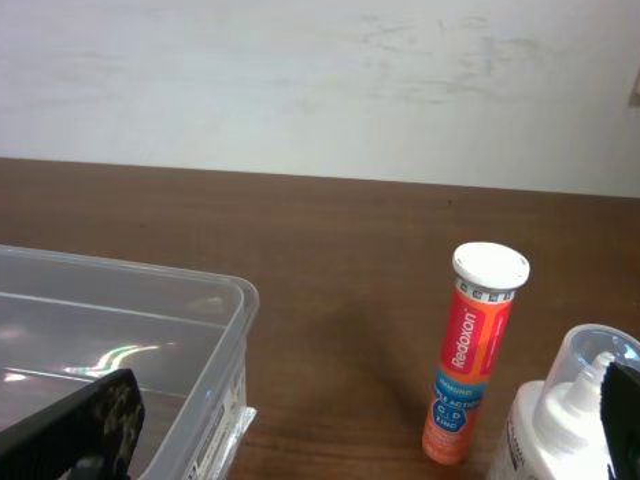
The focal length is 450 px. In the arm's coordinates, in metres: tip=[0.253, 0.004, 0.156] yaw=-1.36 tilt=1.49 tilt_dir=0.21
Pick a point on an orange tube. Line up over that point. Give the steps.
Orange tube: pixel (472, 354)
Going straight down, the gripper lands: below the image
Offset right in the image ≈ 0.059 m
Offset up in the image ≈ 0.092 m
Image right, in the arm's axes = (cos(yaw), sin(yaw)) = (cos(-1.36), sin(-1.36)) = (0.209, -0.978)
Image up, in the arm's axes = (-sin(yaw), cos(yaw)) = (0.978, 0.209)
Move = offset right × image right + offset up × image up = 0.059 × (0.209, -0.978) + 0.092 × (0.978, 0.209) = (0.102, -0.038) m
New position = tip + move = (0.253, 0.004) + (0.102, -0.038) = (0.355, -0.034) m
Length of the move = √(0.102² + (-0.038)²) = 0.109 m
Lined up already (within 0.02 m)? 0.109 ≥ 0.02, so no
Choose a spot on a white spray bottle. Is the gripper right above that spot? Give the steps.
White spray bottle: pixel (565, 412)
Going straight down, the gripper lands: below the image
Offset right in the image ≈ 0.079 m
Offset up in the image ≈ 0.043 m
Image right, in the arm's axes = (cos(yaw), sin(yaw)) = (cos(-1.36), sin(-1.36)) = (0.209, -0.978)
Image up, in the arm's axes = (-sin(yaw), cos(yaw)) = (0.978, 0.209)
Move = offset right × image right + offset up × image up = 0.079 × (0.209, -0.978) + 0.043 × (0.978, 0.209) = (0.059, -0.068) m
New position = tip + move = (0.253, 0.004) + (0.059, -0.068) = (0.312, -0.064) m
Length of the move = √(0.059² + (-0.068)²) = 0.090 m
Lined up (within 0.02 m)? 0.090 ≥ 0.02, so no
